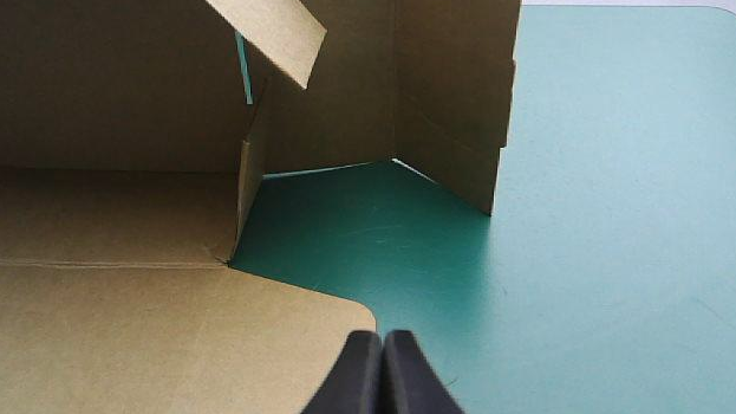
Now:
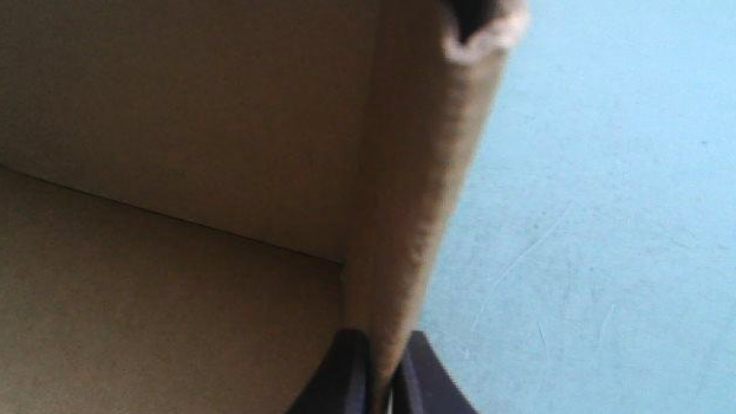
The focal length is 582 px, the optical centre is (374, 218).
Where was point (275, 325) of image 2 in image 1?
[180, 200]
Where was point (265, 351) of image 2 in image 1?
[177, 209]
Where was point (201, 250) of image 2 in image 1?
[130, 183]
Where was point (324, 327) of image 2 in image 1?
[208, 195]
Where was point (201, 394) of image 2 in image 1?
[145, 230]
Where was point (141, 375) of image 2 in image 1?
[109, 231]
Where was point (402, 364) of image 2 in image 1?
on the gripper
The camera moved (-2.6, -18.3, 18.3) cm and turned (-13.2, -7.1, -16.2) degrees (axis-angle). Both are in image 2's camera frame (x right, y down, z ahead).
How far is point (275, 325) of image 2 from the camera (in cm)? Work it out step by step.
Same point in image 1: (180, 200)
Lens distortion: small
Without the rotation = (180, 200) rotated by (13.2, 7.1, 16.2) degrees = (282, 22)
Shift in y = 22 - 325 = -303 px
Pixels from centre = 22 - 218 = -196 px
Depth = (focal length * move down - pixels from centre * move ahead) / shift = (582 * (-18.3) - (-196) * 18.3) / (-303) = (-10650.6 - (-3586.8)) / (-303) = -7063.8 / (-303) = 23.3 cm
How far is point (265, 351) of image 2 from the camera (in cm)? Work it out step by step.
Same point in image 1: (177, 209)
Lens distortion: small
Without the rotation = (177, 209) rotated by (13.2, 7.1, 16.2) degrees = (277, 30)
Shift in y = 30 - 351 = -321 px
Pixels from centre = 30 - 218 = -188 px
Depth = (focal length * move down - pixels from centre * move ahead) / shift = (582 * (-18.3) - (-188) * 18.3) / (-321) = (-10650.6 - (-3440.4)) / (-321) = -7210.2 / (-321) = 22.5 cm
